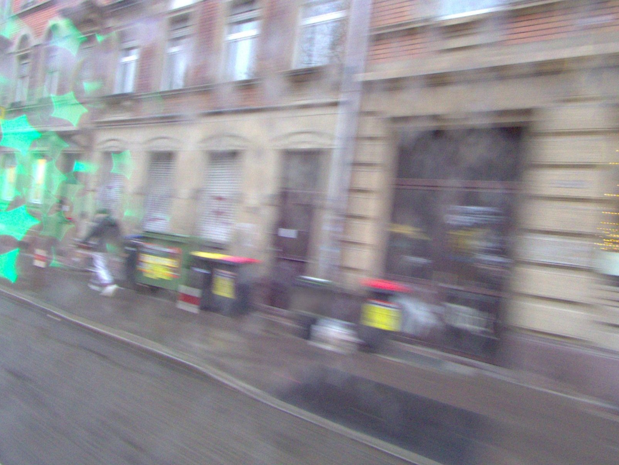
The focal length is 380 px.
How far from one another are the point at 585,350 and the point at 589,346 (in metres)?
0.14

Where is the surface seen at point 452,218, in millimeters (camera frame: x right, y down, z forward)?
(2315, -213, 6291)

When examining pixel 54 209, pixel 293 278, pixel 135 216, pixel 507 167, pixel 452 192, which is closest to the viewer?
pixel 507 167

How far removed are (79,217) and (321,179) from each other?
7.18 metres

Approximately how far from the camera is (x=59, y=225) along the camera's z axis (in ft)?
37.6

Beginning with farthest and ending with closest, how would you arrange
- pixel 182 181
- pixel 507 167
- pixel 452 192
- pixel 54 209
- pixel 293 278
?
1. pixel 54 209
2. pixel 182 181
3. pixel 293 278
4. pixel 452 192
5. pixel 507 167

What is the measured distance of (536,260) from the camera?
17.3 feet

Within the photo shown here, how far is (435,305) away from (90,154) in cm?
991

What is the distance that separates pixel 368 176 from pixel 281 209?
1.93 meters

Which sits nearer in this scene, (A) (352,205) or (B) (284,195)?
(A) (352,205)

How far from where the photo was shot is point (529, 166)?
5.80 metres

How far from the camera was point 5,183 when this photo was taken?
1337 centimetres

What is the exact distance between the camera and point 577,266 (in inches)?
199

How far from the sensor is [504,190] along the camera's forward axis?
5933mm

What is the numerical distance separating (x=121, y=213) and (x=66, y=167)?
3.47m

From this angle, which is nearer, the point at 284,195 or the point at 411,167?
the point at 411,167

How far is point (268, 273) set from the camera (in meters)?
7.51

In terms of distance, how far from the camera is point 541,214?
5.29 metres

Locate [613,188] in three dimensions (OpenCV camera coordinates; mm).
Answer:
(3937, -537, 5083)

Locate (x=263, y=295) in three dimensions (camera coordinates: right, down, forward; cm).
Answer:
(-91, 118, 745)

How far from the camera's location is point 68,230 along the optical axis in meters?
11.3

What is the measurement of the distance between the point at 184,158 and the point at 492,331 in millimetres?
7100
